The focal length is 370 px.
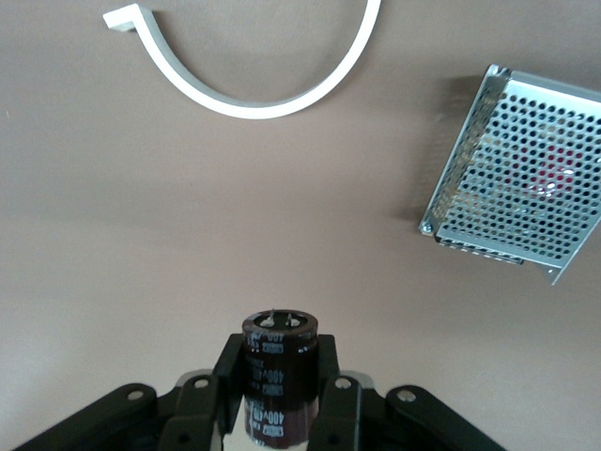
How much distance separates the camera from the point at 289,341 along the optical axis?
0.434 ft

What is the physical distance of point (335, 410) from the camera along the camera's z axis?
0.099m

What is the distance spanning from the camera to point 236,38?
9.95 inches

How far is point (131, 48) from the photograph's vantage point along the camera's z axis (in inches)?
10.37

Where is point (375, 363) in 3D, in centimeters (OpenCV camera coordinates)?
(7.5, 14.0, 38.0)

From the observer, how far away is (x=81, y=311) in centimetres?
39.5

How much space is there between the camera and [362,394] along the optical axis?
118 mm

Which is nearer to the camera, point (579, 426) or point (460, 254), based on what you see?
point (460, 254)

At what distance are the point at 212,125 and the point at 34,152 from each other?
16.5 centimetres

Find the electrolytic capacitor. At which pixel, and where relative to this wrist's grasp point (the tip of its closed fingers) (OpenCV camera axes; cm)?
(277, 362), offset (0.1, -1.4, -3.2)

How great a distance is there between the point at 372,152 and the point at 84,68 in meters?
0.228

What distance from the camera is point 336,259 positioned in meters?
0.327

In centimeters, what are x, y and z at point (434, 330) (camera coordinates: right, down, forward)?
(12.7, 9.8, 35.1)

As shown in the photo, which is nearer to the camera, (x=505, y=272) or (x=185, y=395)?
(x=185, y=395)

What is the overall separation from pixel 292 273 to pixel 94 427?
250mm

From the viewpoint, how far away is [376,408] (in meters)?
0.112

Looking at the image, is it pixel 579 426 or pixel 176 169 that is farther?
pixel 579 426

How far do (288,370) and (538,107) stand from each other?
0.689 feet
